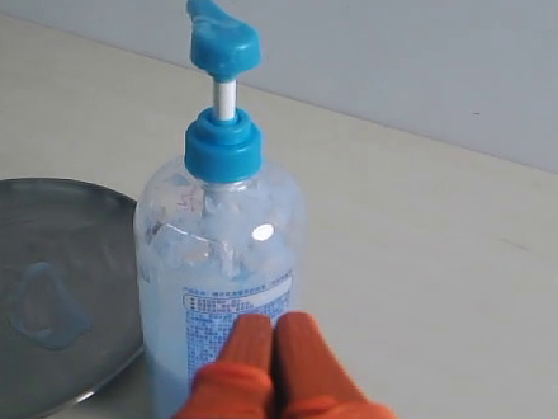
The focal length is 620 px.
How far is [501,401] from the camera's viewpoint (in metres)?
0.429

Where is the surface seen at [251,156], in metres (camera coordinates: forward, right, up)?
(0.279, -0.012, 0.024)

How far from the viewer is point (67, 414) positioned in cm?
40.4

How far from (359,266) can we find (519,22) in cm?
27.5

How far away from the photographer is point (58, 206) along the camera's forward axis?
1.829ft

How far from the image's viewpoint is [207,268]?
0.281 m

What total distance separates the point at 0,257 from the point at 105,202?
9.9 cm

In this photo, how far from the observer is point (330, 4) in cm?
65.5

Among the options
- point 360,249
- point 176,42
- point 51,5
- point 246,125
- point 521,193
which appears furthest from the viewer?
point 51,5

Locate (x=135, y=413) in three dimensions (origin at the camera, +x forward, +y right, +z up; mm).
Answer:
(406, -92, -130)

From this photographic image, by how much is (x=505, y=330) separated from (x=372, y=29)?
1.098ft

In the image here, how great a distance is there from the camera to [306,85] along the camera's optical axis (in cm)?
72.3

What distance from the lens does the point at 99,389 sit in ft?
1.328

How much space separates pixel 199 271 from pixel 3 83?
1.832ft

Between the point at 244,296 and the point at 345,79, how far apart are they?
0.456 m

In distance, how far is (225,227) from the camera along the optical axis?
0.281 m

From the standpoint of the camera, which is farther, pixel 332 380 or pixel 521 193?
pixel 521 193

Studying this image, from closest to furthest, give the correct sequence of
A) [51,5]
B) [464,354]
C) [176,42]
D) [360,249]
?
[464,354] → [360,249] → [176,42] → [51,5]

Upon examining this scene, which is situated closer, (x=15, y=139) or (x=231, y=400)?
(x=231, y=400)

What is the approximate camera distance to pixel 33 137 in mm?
644

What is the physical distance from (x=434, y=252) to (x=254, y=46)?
1.125 ft

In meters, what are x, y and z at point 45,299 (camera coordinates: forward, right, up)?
(0.476, -0.178, -0.068)

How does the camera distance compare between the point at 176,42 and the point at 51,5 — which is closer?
the point at 176,42
